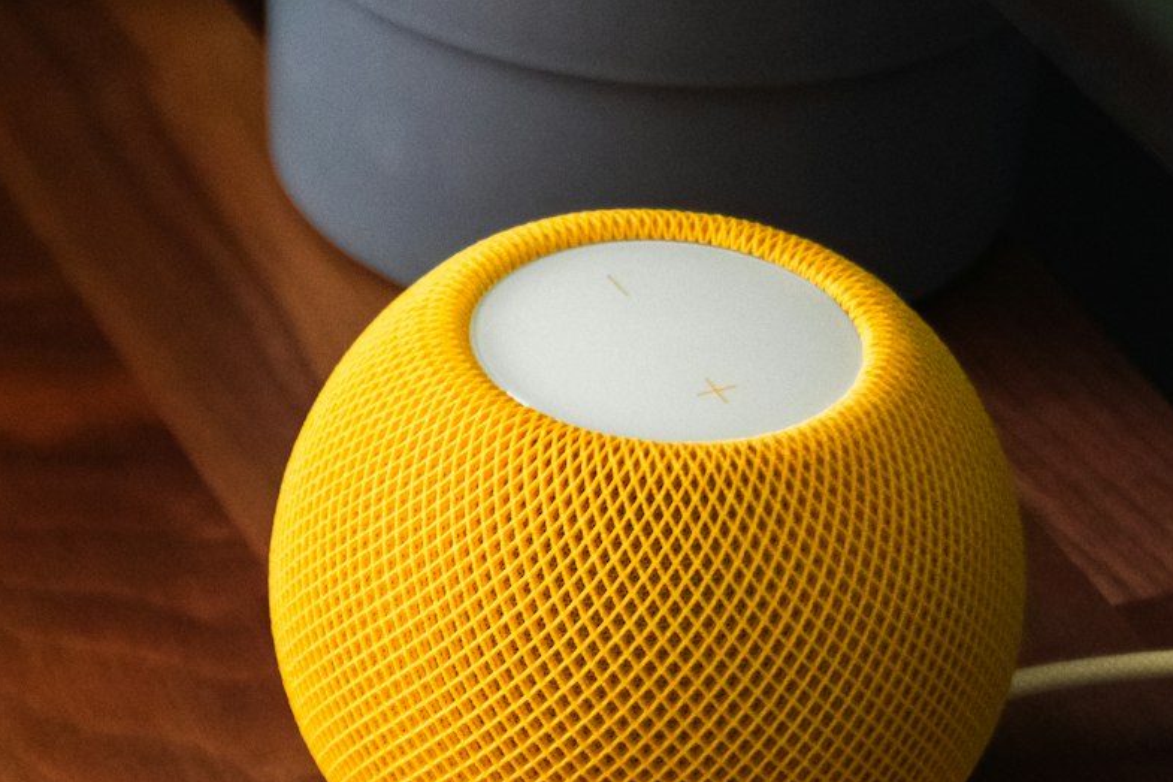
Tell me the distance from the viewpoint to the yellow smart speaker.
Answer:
The depth is 21.7 inches.
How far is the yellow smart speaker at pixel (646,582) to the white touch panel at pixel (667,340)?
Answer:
Around 1.6 inches.
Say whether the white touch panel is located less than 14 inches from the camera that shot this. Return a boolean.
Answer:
false
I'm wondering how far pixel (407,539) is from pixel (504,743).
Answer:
approx 1.2 inches
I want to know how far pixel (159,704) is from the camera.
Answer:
25.0 inches or so.
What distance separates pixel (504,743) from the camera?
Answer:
About 22.1 inches from the camera.
